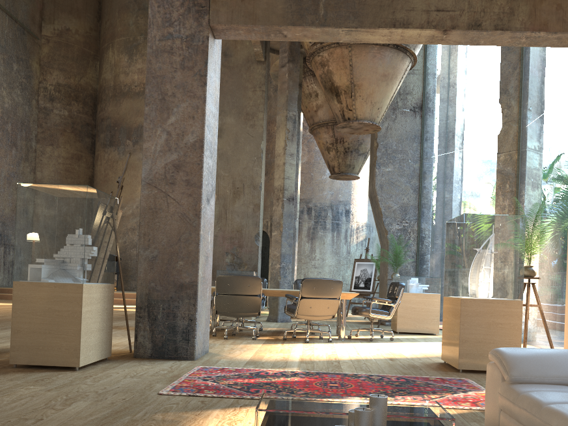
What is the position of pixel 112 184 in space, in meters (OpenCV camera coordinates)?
(-5.89, -0.96, 19.96)

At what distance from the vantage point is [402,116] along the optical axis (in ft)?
40.3

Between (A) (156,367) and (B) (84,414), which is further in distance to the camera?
(A) (156,367)

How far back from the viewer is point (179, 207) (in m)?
5.70

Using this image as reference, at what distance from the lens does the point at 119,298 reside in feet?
55.6

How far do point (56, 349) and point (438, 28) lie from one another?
15.1 ft

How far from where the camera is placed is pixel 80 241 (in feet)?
92.5

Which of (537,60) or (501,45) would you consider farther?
(537,60)

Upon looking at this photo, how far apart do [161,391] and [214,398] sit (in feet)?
1.30

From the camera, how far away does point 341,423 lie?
7.73 feet

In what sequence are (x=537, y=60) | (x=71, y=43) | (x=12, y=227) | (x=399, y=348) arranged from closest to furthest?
(x=399, y=348), (x=12, y=227), (x=71, y=43), (x=537, y=60)

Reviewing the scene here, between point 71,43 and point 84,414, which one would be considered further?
point 71,43

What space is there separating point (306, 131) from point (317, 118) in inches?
183

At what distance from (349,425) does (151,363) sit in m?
3.49

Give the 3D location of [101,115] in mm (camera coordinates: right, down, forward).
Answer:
(-6434, -3409, 20843)

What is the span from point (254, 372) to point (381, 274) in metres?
8.33

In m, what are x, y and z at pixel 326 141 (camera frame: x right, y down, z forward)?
(1.08, -1.81, 14.90)

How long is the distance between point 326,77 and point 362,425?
8.98 meters

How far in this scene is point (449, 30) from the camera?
5777 mm

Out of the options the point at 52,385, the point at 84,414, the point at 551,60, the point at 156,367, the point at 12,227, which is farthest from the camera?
the point at 12,227

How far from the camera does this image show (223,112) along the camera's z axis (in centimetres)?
1302

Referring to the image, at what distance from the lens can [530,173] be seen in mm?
25058

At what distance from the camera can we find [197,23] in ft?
19.4
